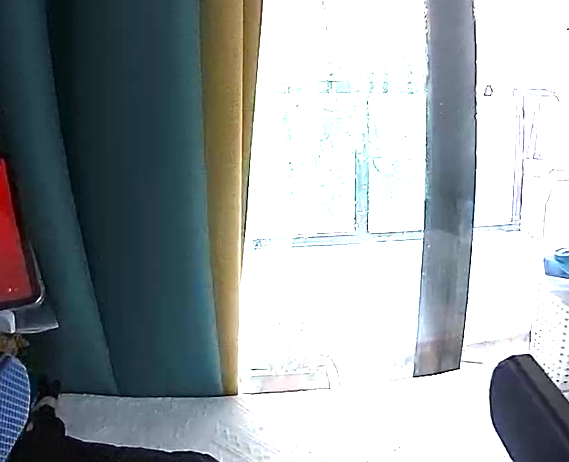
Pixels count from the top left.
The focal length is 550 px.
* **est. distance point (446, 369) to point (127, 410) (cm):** 45.9
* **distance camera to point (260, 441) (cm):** 54.3
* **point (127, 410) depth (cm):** 58.5
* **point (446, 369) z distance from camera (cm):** 77.1
